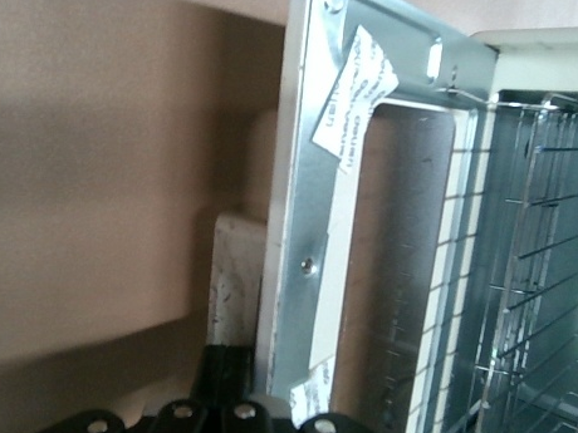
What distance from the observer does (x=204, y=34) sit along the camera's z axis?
6.48 inches

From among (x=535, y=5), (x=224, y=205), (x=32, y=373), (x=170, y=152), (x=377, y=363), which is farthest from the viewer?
(x=535, y=5)

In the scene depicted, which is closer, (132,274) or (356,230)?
(132,274)

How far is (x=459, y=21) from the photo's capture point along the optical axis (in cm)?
30.4

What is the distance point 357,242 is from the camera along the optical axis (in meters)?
0.266

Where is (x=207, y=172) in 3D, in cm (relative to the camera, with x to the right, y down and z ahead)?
(-3.0, -1.6, 17.9)

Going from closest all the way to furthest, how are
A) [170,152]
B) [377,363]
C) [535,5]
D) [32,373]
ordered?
[32,373] → [170,152] → [377,363] → [535,5]

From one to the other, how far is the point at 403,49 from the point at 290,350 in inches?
4.04

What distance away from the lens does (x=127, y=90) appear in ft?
0.486

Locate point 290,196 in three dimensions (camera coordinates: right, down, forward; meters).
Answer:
(0.000, -0.005, 0.126)

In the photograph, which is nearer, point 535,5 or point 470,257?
point 470,257

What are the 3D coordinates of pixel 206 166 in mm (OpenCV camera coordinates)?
(-31, -19, 178)

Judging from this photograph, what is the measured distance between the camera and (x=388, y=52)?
0.495 ft

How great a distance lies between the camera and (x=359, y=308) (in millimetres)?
282

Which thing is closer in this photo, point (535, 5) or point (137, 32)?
point (137, 32)

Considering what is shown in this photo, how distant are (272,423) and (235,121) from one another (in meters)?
0.114

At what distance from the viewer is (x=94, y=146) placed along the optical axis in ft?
0.472

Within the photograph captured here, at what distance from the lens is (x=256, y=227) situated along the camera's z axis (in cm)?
15.4

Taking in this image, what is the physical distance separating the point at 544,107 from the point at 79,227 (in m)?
0.213

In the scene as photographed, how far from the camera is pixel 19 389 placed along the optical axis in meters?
0.142

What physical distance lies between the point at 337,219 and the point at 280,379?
0.158 ft

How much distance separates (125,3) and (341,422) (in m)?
0.129

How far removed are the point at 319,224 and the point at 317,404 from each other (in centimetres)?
5.9
